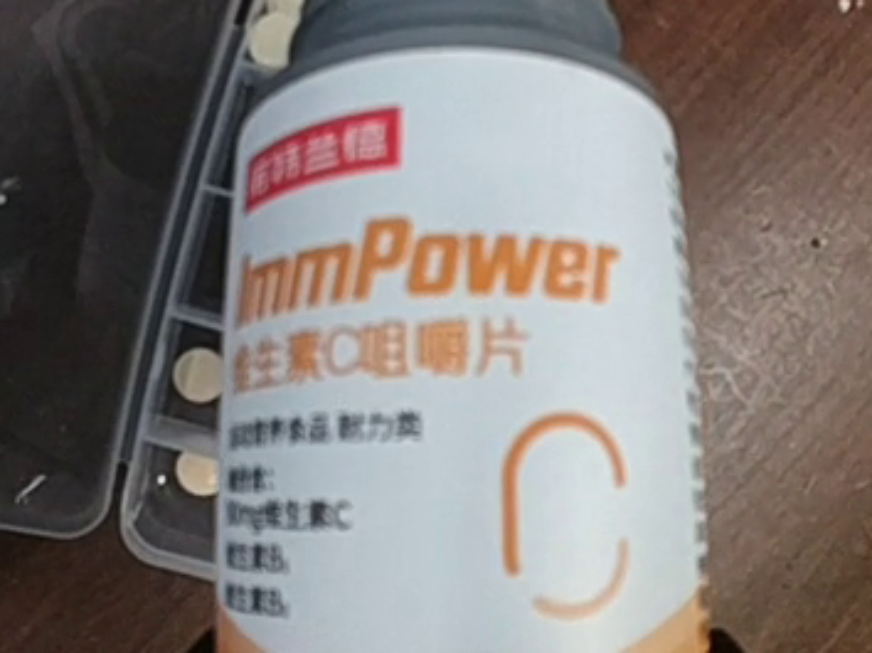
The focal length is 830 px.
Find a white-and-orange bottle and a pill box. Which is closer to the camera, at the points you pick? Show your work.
White-and-orange bottle: pixel (464, 538), depth ~ 6.2 cm
Pill box: pixel (65, 82), depth ~ 16.6 cm
Compare the depths: 6.2 < 16.6
Answer: white-and-orange bottle
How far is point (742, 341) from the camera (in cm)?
19.1
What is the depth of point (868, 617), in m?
0.198
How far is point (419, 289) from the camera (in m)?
0.068
